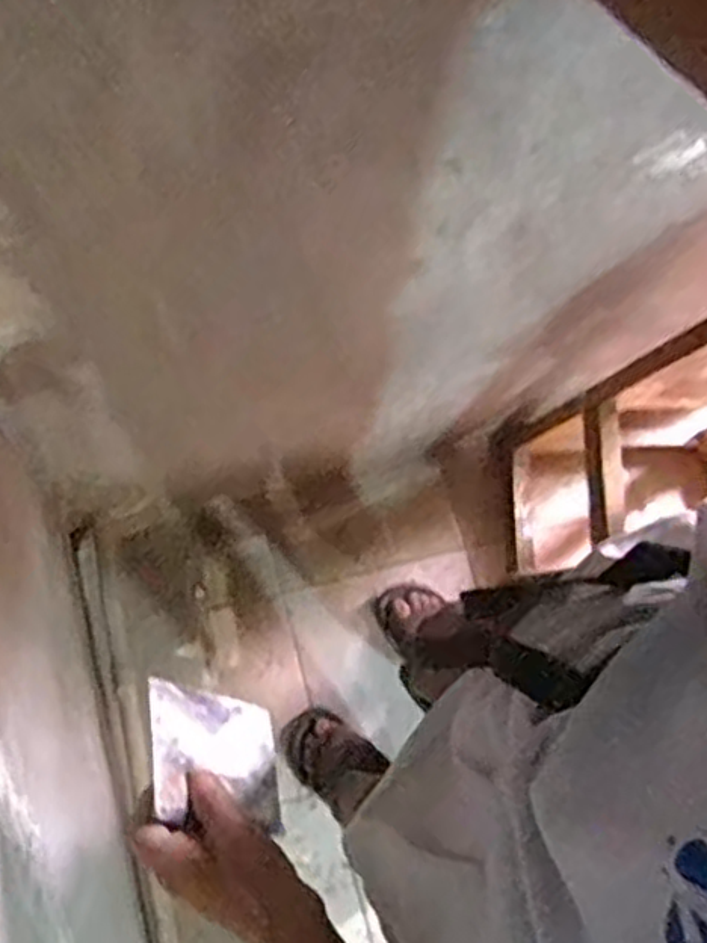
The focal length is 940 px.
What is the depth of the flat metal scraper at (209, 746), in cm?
63.4
